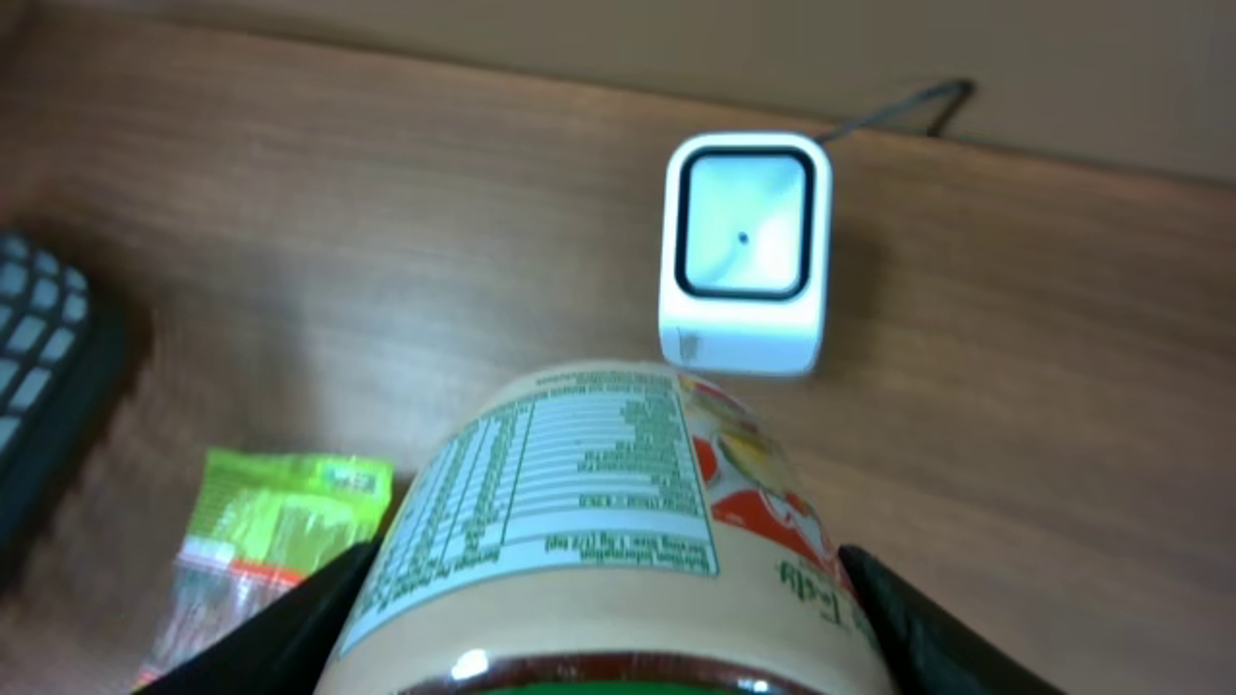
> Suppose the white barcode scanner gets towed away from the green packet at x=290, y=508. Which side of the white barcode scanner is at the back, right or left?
Left.
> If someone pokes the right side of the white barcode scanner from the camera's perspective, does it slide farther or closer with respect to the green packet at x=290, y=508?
Closer.
